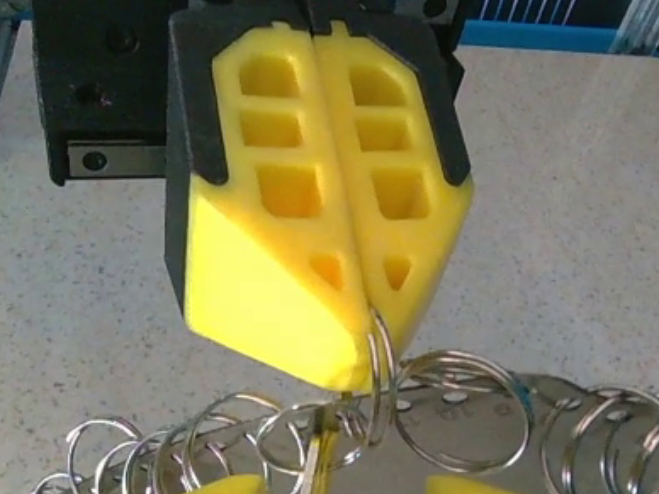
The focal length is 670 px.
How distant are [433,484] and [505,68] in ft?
2.22

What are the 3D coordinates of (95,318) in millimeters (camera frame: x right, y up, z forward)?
(-141, -43, 401)

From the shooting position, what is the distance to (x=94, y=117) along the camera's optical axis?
0.495 feet

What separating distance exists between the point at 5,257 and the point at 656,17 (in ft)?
2.52

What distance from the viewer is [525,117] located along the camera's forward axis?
0.64m

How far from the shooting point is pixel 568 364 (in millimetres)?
433

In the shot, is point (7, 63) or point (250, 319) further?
point (7, 63)

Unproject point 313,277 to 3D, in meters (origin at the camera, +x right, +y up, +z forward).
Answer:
(-0.002, -0.005, 0.100)

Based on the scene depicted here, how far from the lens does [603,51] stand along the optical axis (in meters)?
0.83

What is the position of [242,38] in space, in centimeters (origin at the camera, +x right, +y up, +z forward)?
(-1.6, 3.7, 11.9)

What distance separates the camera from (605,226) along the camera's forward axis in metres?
0.54

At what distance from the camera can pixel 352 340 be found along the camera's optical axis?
0.10 metres

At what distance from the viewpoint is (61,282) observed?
1.362 ft

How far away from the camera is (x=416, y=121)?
0.397 feet

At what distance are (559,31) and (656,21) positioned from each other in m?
0.12

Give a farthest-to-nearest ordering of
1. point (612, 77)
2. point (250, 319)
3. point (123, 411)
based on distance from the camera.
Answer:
point (612, 77) → point (123, 411) → point (250, 319)

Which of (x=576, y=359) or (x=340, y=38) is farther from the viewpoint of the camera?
(x=576, y=359)

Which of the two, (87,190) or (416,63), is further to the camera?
(87,190)

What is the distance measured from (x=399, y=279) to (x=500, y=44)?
0.75 metres

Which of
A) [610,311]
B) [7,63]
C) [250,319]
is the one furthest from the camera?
[7,63]

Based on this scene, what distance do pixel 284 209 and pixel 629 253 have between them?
47.6 centimetres

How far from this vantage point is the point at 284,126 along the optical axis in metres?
0.11

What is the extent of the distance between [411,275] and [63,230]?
39.0 centimetres
